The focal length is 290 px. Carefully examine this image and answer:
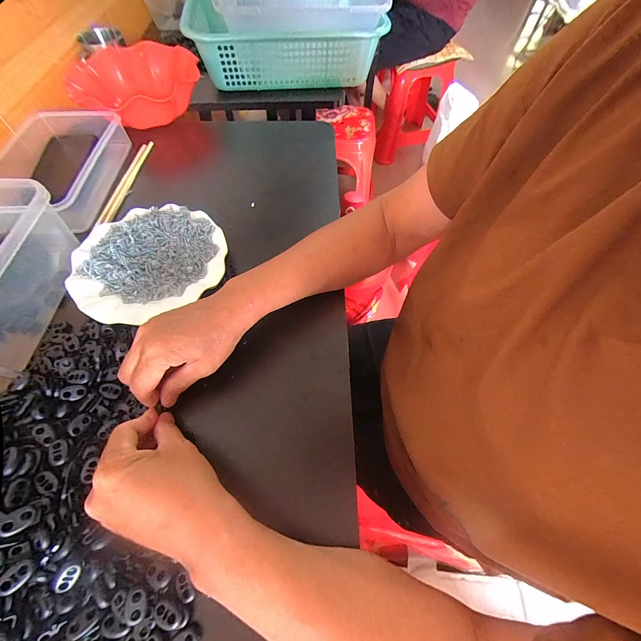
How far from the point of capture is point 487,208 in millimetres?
246

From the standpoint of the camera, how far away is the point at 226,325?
0.27m

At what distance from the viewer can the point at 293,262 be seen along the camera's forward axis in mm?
307

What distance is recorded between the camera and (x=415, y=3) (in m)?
1.12

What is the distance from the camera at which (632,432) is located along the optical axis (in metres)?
0.14

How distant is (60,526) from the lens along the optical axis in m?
0.23

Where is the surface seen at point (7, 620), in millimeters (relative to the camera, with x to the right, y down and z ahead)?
(-210, 202, 197)

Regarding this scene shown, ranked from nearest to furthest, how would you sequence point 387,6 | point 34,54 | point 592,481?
1. point 592,481
2. point 387,6
3. point 34,54

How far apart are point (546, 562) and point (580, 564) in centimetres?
2.0

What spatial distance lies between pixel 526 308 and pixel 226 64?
0.70m

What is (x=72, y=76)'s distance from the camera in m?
0.54

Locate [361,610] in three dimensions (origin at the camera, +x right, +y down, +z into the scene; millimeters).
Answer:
(26, 184, 187)

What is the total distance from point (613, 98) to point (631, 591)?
0.812 feet

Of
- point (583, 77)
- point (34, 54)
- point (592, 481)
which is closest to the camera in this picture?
point (592, 481)

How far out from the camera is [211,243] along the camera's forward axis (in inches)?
15.22

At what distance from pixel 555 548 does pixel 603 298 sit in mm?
139

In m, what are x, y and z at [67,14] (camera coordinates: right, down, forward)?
(-0.605, -0.732, 0.703)

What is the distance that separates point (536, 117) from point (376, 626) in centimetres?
34.3

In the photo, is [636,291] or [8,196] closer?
[636,291]

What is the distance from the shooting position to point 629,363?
14.7 centimetres

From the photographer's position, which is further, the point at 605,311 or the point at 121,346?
the point at 121,346

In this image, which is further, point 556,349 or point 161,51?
point 161,51

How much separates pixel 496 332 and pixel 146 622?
13.21 inches
